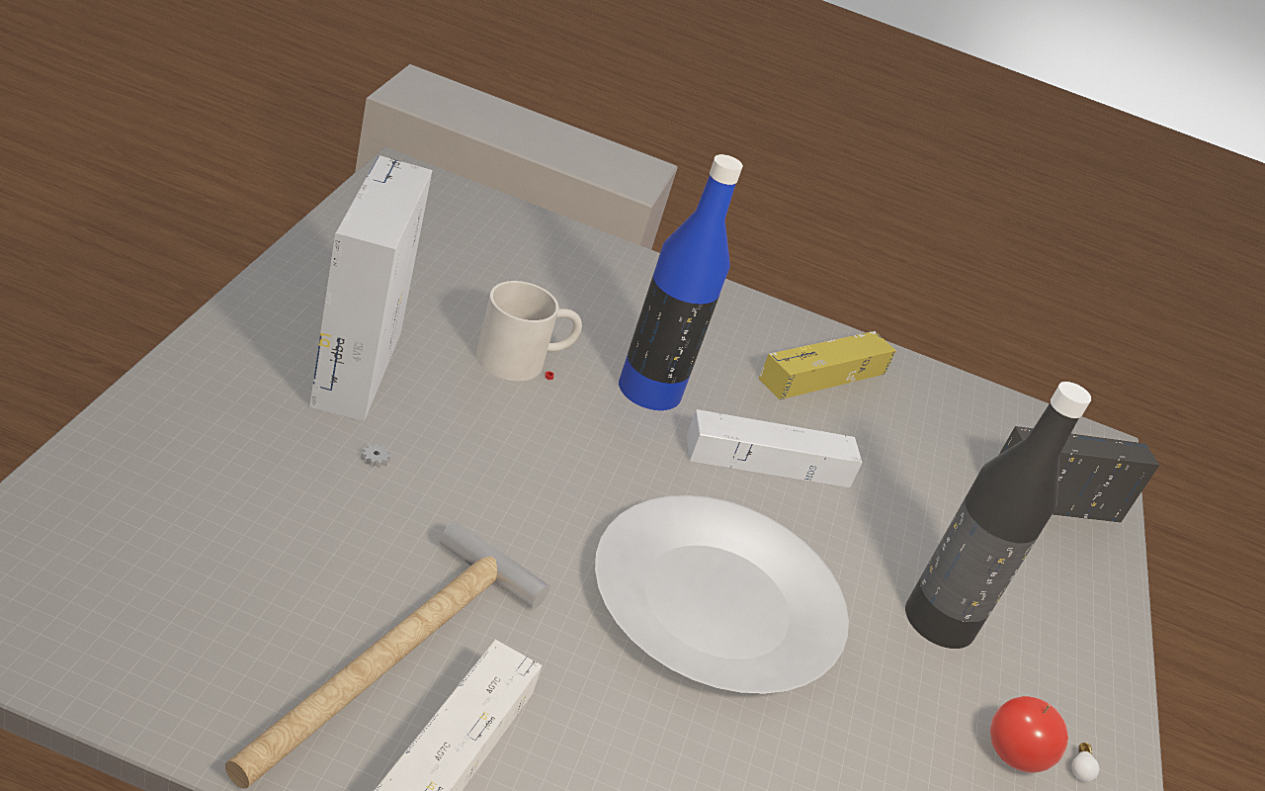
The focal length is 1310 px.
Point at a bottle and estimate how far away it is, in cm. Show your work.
Pixel: (994, 529)
Opposite edges: (967, 492), (1039, 533)
Size in the image = √((1039 − 967)² + (533 − 492)²) = 83 px
Actual size ≈ 7.5 cm
Depth = focal length × actual size ÷ size in the image = 1310 × 7.5 ÷ 83 = 118.4 cm
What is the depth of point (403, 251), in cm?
128.5
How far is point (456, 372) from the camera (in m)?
1.443
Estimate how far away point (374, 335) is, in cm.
127.4
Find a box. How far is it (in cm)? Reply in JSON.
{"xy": [826, 365], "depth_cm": 157.8}
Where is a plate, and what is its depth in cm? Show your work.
Pixel: (721, 594)
Opposite edges: (600, 539), (842, 649)
Size in the image = √((842 − 600)² + (649 − 539)²) = 266 px
Actual size ≈ 25.2 cm
Depth = focal length × actual size ÷ size in the image = 1310 × 25.2 ÷ 266 = 124.1 cm
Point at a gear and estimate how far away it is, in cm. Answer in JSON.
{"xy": [376, 456], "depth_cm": 129.2}
